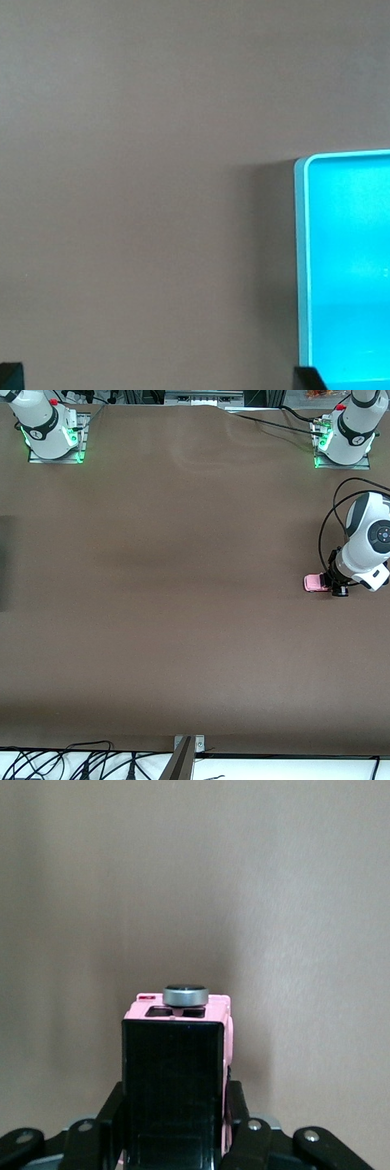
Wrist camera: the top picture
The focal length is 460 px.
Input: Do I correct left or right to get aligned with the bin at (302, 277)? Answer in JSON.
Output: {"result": "right"}
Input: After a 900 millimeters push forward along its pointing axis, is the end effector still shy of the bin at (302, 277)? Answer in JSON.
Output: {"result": false}
